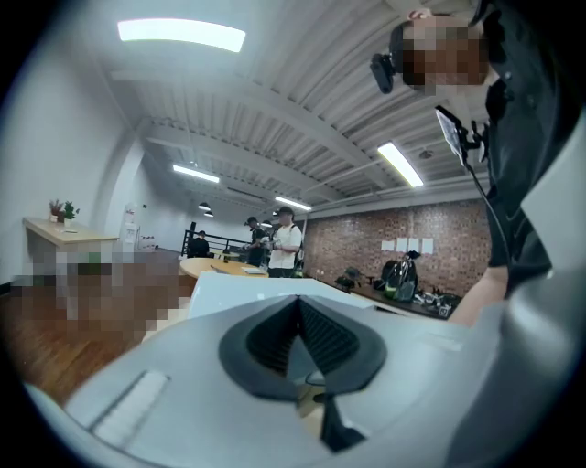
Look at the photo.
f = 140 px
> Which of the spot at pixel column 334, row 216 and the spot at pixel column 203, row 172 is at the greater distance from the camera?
The spot at pixel column 334, row 216
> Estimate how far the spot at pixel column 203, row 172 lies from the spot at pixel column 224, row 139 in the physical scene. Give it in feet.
3 ft
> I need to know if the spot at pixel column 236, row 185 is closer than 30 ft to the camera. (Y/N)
Y
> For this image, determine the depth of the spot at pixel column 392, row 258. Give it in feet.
8 ft
